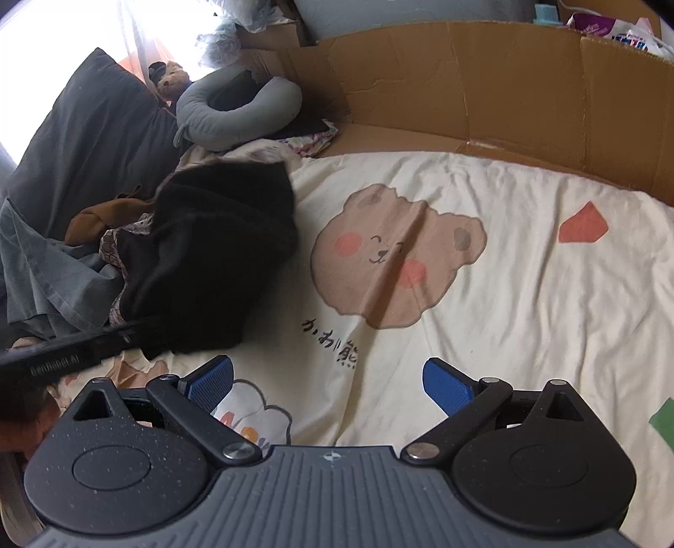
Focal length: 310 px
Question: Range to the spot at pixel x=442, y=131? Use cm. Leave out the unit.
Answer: 50.1

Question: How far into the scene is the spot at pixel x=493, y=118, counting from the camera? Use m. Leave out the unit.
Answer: 0.399

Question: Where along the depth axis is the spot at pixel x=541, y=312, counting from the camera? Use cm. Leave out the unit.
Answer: 24.9

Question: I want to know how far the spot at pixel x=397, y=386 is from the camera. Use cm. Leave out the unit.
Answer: 26.9

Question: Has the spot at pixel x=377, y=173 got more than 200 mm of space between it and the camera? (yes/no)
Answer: Yes

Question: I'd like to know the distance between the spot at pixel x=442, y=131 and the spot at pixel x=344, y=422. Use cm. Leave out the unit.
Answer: 50.6

